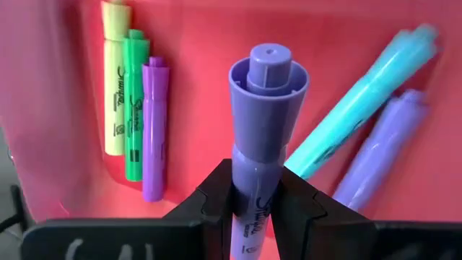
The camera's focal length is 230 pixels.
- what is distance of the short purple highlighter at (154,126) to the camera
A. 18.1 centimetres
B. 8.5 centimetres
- A. 18.1 centimetres
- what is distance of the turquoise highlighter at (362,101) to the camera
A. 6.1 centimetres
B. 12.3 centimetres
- B. 12.3 centimetres
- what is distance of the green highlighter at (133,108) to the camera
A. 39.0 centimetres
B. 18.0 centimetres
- B. 18.0 centimetres
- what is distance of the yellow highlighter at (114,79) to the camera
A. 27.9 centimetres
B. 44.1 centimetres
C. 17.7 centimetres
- C. 17.7 centimetres
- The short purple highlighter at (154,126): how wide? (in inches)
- 0.7 inches
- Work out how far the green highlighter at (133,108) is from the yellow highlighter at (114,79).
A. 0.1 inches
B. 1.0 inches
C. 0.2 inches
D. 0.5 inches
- B. 1.0 inches
